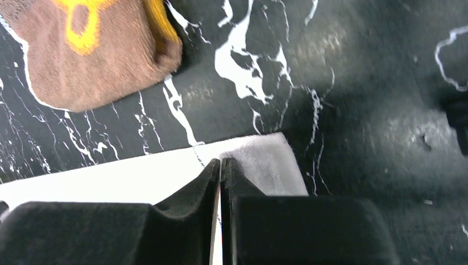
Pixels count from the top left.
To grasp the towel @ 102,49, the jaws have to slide left.
